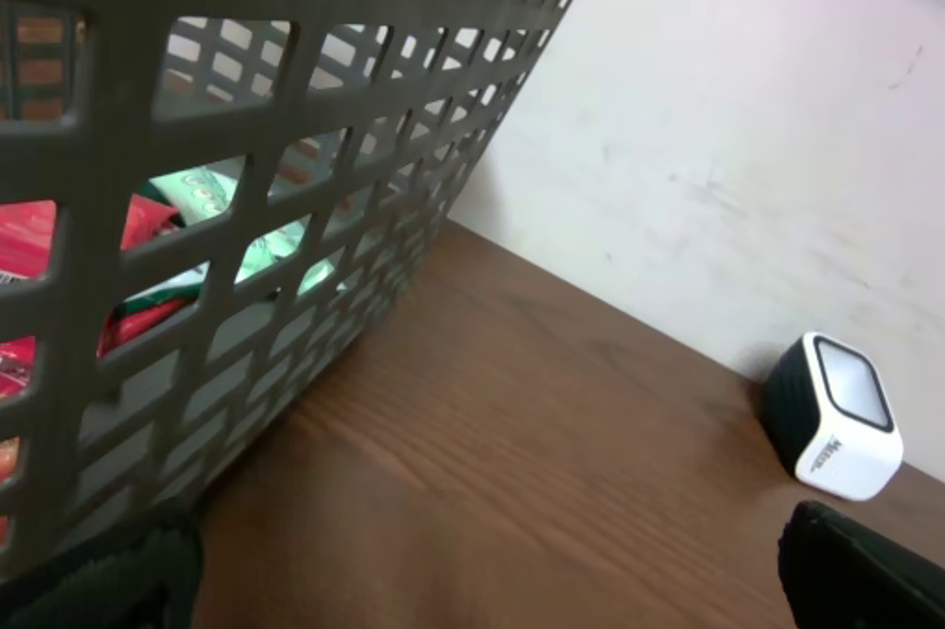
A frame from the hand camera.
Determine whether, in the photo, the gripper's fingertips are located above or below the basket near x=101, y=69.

below

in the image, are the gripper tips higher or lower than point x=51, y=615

higher

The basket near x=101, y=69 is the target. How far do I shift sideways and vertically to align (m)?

0.042 left / 0.068 up

